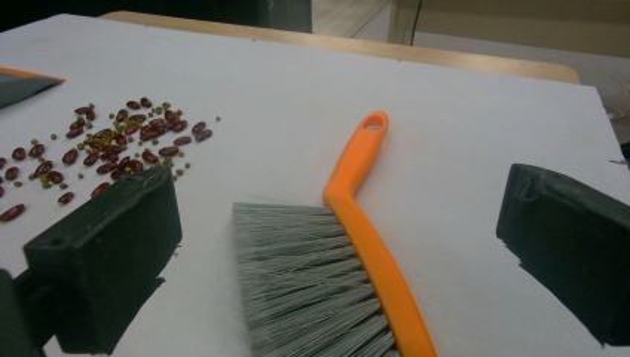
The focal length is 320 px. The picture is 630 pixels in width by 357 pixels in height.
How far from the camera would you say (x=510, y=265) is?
179mm

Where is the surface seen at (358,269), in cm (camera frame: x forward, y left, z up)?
(17.4, -2.4, -4.9)

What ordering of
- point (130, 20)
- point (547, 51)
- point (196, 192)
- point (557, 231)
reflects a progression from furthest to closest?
point (547, 51), point (130, 20), point (196, 192), point (557, 231)

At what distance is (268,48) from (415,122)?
237 millimetres

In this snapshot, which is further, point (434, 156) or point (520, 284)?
point (434, 156)

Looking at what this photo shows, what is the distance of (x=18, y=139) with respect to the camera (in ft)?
0.939

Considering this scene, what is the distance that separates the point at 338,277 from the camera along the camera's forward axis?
0.555ft

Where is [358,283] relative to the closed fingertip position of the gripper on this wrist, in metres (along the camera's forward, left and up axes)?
(0.054, -0.014, -0.045)

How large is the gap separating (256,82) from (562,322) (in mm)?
320

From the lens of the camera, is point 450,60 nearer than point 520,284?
No

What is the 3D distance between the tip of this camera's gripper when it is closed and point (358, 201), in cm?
10.7

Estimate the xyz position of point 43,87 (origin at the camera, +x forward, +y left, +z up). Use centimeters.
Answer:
(34.9, 29.5, 10.1)

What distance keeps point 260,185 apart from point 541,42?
1.391 m

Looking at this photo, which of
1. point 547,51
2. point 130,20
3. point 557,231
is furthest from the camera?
point 547,51

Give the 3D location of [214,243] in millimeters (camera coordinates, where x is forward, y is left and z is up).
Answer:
(196, 60, -39)

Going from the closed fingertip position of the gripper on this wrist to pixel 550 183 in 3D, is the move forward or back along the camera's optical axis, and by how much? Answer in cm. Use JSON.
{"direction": "back", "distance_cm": 3.9}

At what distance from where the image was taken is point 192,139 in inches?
10.91

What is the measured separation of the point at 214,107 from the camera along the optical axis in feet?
1.033

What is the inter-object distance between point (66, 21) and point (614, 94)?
1.644 m

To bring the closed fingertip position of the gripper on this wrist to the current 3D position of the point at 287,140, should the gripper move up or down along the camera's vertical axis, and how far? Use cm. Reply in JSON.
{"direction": "up", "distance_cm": 4.1}

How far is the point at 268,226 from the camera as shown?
0.643ft

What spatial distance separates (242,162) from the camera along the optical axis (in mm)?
251

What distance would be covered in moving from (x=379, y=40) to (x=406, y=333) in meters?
2.396

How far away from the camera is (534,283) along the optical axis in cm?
17.1

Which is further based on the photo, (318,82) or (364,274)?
(318,82)

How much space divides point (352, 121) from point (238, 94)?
0.126m

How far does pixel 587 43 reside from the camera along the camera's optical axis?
3.681 ft
